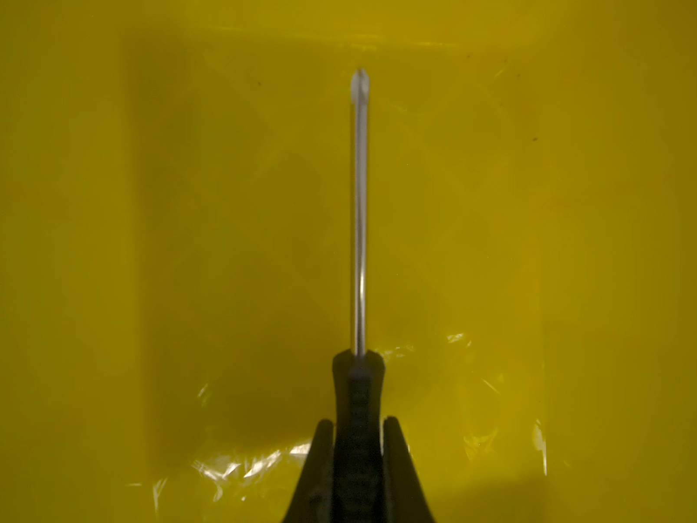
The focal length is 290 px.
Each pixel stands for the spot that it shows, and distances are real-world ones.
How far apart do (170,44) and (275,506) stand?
160 millimetres

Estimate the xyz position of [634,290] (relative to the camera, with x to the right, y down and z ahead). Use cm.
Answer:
(8.8, 0.8, 8.7)

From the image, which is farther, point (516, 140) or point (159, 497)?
point (516, 140)

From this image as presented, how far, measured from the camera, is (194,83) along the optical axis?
10.3cm

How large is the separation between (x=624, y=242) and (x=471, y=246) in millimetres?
47

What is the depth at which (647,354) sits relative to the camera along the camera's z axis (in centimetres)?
8.6

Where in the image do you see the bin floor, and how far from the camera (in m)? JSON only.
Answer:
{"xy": [464, 203], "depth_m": 0.119}

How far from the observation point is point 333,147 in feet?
0.37

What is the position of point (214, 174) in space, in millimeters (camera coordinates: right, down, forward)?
(-48, -29, 106)

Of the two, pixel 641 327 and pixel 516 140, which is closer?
pixel 641 327

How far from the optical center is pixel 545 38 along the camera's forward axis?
0.351ft

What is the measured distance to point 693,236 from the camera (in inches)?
2.93

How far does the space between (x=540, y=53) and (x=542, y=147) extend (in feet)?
0.11

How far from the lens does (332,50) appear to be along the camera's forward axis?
107mm

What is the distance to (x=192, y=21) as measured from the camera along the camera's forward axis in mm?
96

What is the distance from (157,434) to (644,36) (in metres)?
0.19

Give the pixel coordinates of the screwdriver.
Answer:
(360, 217)

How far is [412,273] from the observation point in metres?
0.12
